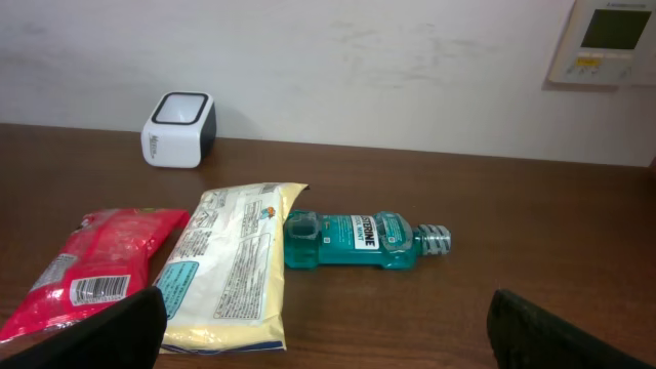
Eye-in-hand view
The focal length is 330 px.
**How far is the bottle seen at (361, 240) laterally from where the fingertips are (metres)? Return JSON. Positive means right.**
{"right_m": 0.035}

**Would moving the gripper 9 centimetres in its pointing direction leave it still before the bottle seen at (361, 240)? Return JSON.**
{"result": true}

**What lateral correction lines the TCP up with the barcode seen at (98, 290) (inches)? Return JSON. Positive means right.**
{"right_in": -7.2}

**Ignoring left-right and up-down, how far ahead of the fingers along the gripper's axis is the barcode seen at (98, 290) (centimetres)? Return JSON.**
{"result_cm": 13.2}

